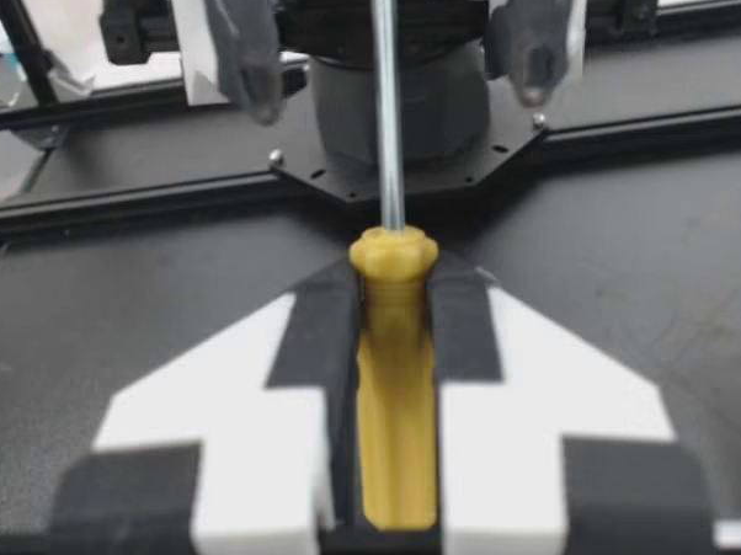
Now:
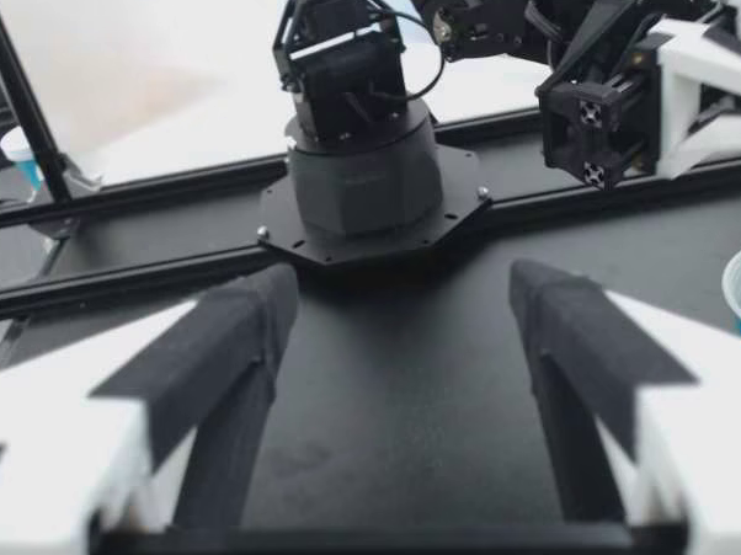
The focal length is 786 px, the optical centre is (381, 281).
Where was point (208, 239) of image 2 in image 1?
[213, 159]
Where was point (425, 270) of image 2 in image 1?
[465, 211]
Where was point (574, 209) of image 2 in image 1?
[643, 145]
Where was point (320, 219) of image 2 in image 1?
[344, 145]
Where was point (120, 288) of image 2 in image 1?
[109, 215]
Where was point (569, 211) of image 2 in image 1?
[637, 147]
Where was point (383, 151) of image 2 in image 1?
[424, 68]
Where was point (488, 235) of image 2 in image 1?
[540, 172]
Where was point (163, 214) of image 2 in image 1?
[162, 126]
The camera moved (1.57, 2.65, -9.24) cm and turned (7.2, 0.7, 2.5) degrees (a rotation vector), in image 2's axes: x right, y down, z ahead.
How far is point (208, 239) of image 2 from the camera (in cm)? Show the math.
Match in image 1: (213, 159)
Lens distortion: small
With the camera's turn undone = (213, 159) rotated by (-7.2, -0.7, -2.5) degrees = (202, 266)
Shift in y = 266 - 239 = 27 px
Pixels from centre = 266 - 281 = -15 px
Depth = (focal length * move down - pixels from centre * move ahead) / shift = (786 * 2.65 - (-15) * (-9.24)) / 27 = (2082.9 - 138.6) / 27 = 1944.3 / 27 = 72.0 cm
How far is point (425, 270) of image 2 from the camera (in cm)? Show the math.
Match in image 1: (465, 211)
Lens distortion: small
With the camera's turn undone = (465, 211) rotated by (-7.2, -0.7, -2.5) degrees = (454, 307)
Shift in y = 307 - 270 = 37 px
Pixels from centre = 307 - 281 = 26 px
Depth = (focal length * move down - pixels from centre * move ahead) / shift = (786 * 2.65 - 26 * (-9.24)) / 37 = (2082.9 - (-240.24)) / 37 = 2323.14 / 37 = 62.8 cm
